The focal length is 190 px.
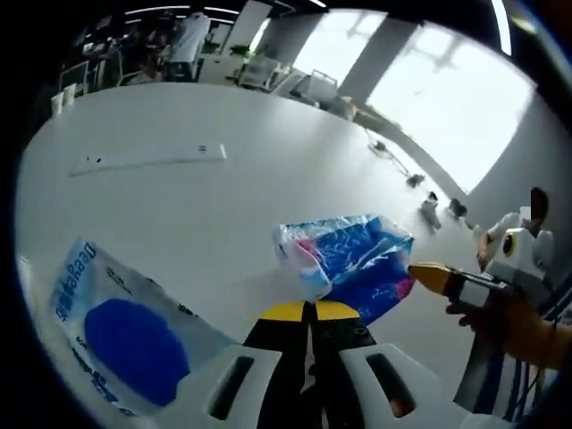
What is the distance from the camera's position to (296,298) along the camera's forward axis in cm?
18.6

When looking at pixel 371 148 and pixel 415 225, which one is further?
pixel 371 148

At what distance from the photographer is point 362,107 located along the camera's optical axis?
2.183 meters

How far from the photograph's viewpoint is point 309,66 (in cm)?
283.6

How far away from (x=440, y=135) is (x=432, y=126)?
13.9cm

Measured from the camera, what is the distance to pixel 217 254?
17.9 centimetres

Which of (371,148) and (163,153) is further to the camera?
(371,148)

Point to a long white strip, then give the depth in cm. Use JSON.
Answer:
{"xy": [147, 157], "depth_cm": 20.7}

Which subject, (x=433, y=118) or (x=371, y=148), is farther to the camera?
(x=433, y=118)

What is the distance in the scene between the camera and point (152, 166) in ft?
0.665

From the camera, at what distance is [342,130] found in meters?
0.794

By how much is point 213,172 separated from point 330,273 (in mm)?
224

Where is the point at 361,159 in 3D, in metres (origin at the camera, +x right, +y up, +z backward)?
(0.192, 0.202, -0.594)

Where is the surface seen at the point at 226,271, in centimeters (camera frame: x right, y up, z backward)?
(-7.6, -5.1, -17.1)

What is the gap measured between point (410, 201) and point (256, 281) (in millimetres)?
574

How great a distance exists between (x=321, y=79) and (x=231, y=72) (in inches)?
58.03

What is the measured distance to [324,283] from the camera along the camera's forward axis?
0.389 ft

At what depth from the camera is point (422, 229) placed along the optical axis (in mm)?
465

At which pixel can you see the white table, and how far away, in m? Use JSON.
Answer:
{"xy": [223, 206], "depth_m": 0.223}
